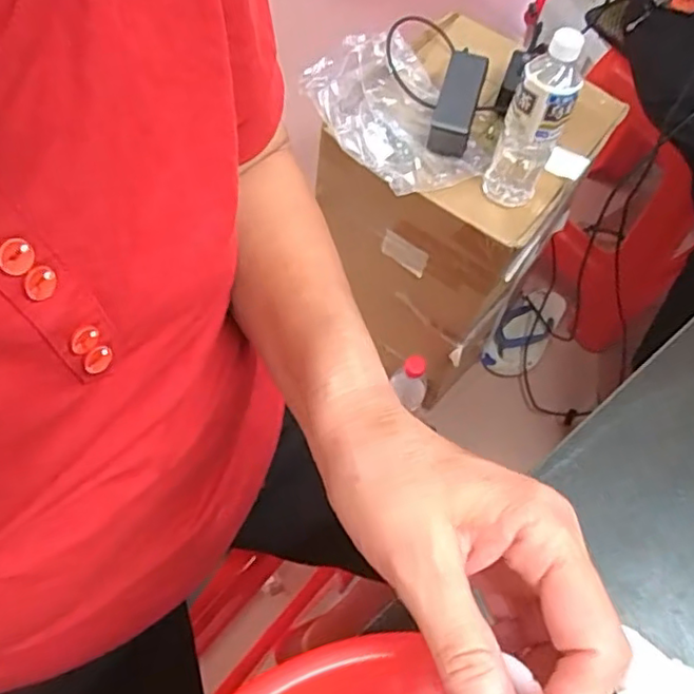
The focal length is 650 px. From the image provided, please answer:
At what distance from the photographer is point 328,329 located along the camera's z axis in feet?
0.91

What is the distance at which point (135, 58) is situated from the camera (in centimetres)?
23.7

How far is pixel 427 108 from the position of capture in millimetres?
867

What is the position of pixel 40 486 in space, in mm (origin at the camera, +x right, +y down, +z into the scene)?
(-133, 61, 283)

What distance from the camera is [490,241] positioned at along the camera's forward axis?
0.77 meters

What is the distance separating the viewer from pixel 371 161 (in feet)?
2.57

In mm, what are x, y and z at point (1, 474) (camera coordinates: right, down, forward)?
(-141, 52, 266)

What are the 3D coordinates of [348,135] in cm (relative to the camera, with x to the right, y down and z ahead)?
(0.2, -25.8, 79.5)

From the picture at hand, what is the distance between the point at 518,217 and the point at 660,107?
0.28 m

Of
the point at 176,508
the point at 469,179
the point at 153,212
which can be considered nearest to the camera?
the point at 153,212

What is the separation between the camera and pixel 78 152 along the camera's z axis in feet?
0.76

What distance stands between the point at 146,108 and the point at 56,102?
37 mm

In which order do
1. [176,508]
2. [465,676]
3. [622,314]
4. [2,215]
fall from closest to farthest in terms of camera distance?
[465,676] → [2,215] → [176,508] → [622,314]

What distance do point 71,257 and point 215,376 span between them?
5.02 inches

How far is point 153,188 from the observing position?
0.864 ft

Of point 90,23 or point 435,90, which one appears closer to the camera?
point 90,23

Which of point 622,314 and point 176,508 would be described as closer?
point 176,508

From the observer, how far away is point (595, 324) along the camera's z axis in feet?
3.72

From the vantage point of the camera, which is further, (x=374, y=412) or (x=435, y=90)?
(x=435, y=90)

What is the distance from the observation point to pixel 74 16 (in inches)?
8.31

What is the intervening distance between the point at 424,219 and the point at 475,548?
0.64 m

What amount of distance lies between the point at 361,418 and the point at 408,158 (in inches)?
24.97

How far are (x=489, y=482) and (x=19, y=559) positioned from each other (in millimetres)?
216
